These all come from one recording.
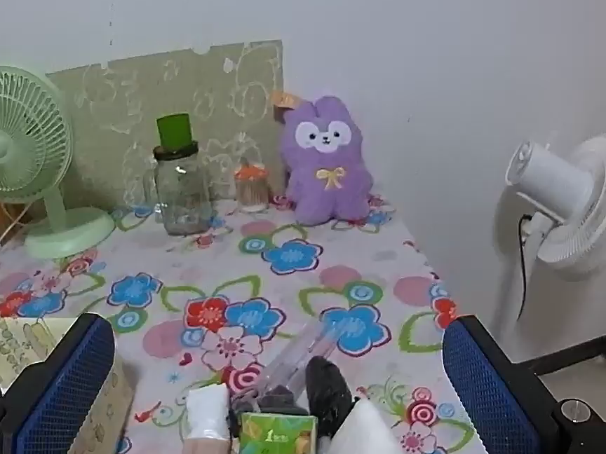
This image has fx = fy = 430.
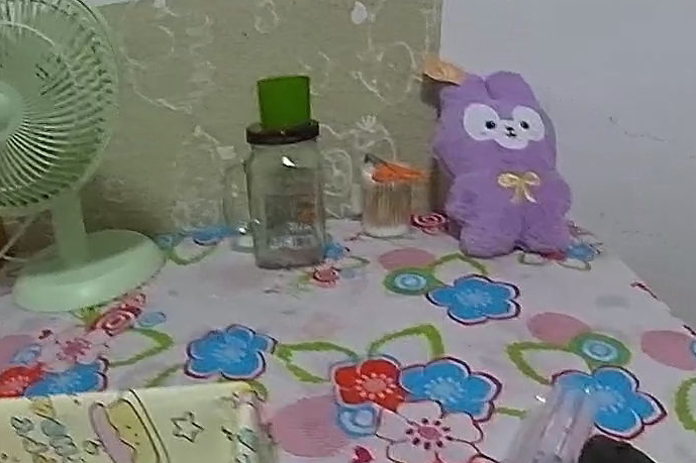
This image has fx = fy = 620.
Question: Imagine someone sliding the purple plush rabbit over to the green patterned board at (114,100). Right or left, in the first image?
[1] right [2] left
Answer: [2] left

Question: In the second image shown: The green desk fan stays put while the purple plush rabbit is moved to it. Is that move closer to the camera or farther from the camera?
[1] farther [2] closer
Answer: [2] closer

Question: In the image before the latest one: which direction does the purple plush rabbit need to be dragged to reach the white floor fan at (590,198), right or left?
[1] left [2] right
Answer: [2] right

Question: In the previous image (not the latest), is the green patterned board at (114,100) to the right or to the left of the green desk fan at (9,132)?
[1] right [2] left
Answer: [1] right

